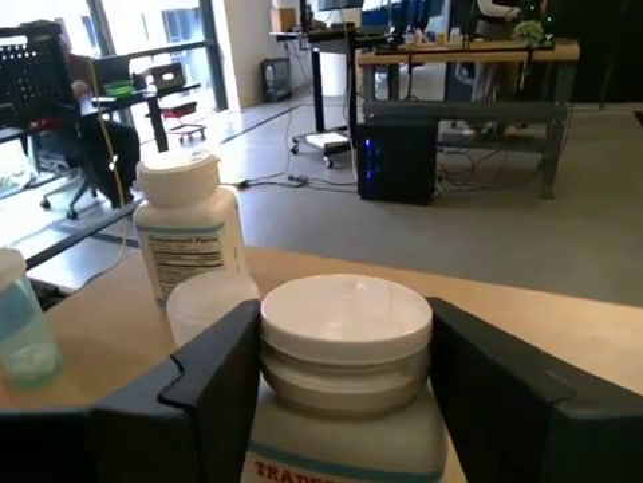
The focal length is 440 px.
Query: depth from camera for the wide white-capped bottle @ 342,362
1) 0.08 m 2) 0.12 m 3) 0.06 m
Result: 1) 0.08 m
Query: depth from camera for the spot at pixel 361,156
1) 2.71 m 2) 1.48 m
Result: 1) 2.71 m
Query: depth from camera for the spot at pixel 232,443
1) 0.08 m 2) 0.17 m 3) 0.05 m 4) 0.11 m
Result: 1) 0.08 m
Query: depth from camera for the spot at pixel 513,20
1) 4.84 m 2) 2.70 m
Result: 2) 2.70 m
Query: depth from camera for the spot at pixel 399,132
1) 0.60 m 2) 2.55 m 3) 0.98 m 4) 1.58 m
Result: 2) 2.55 m
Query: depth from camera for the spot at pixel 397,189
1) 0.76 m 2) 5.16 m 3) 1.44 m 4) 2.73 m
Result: 4) 2.73 m
